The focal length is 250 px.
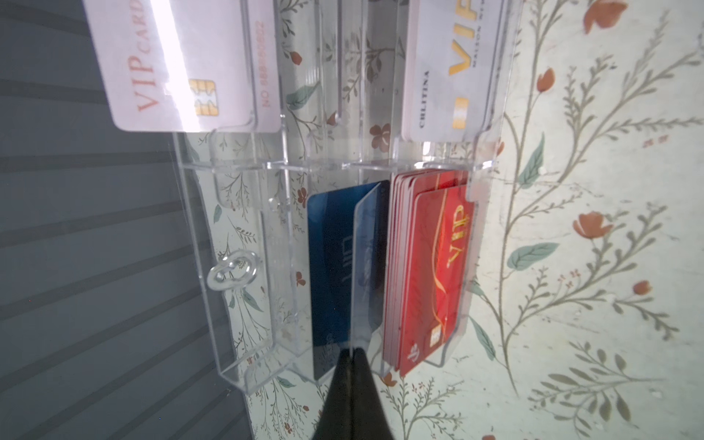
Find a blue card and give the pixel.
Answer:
(367, 259)

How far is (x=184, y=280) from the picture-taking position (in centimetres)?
32.9

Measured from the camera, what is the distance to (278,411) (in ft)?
1.039

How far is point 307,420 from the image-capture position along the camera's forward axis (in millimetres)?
282

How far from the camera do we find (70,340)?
0.245m

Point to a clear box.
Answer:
(244,354)

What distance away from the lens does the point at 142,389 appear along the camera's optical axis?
0.298 meters

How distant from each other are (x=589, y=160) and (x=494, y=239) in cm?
5.0

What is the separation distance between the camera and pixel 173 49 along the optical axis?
8.5 centimetres

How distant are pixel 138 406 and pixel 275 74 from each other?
400 mm

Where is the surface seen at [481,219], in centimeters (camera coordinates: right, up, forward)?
(6.9, 0.1, 13.2)

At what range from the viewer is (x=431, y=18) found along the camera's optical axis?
0.283 ft

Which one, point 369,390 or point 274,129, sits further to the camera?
point 274,129

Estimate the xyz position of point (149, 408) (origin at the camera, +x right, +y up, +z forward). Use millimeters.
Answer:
(-252, -218, 306)

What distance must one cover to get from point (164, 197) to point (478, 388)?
1.199ft

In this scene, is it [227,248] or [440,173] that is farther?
[227,248]

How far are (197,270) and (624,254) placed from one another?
1.344 ft

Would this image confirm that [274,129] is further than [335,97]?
No

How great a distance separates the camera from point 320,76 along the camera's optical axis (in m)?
0.165
